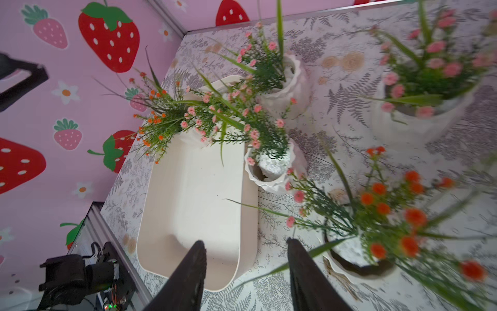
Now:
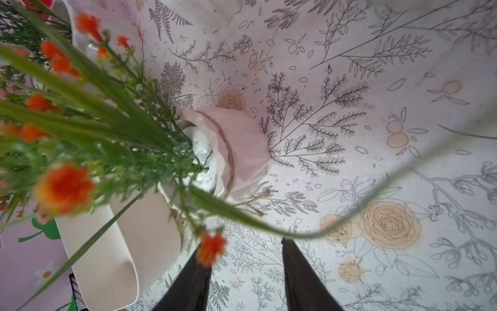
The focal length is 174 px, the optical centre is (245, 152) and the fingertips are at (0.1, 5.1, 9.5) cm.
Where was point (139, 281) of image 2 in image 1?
[236, 275]
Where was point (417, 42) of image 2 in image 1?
out of view
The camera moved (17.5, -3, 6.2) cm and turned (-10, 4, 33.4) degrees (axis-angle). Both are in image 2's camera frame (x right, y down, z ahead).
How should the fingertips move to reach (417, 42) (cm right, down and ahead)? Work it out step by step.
In image 1: out of view, so can't triangulate
Depth ≈ 12.3 cm
Right of the camera ≈ 12.2 cm
Down from the camera ≈ -7.3 cm
Offset = (right, down, depth) − fingertips = (12.2, -7.3, 12.3) − (0.1, 5.1, 9.5) = (12.1, -12.4, 2.8) cm
Between the fingers? no
